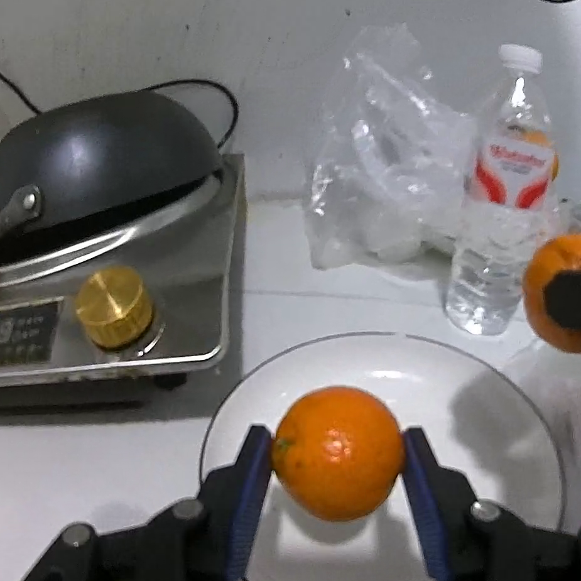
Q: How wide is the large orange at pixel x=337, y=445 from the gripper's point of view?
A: 38 mm.
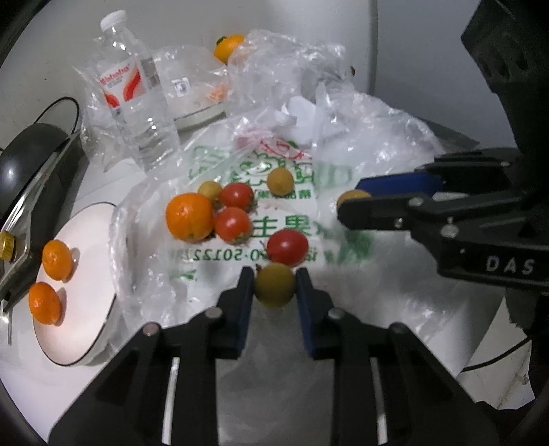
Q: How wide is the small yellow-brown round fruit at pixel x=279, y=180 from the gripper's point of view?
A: 24 mm.
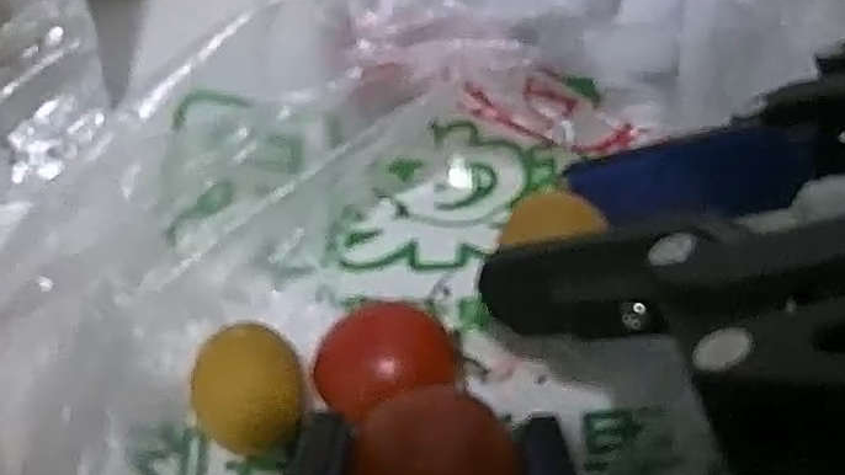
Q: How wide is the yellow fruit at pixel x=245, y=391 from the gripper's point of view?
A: 23 mm.
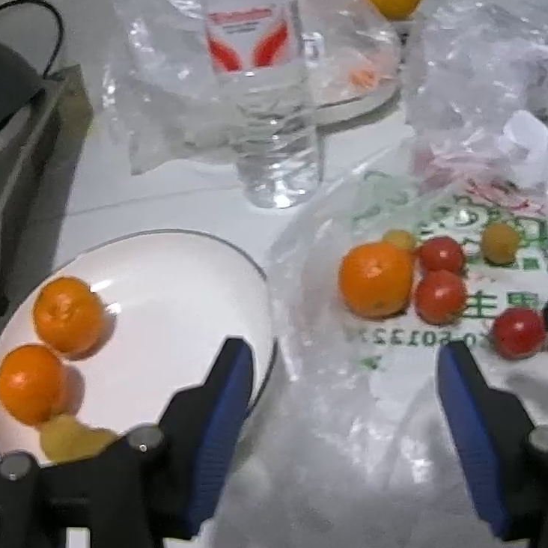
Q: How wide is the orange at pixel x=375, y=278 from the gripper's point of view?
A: 38 mm.
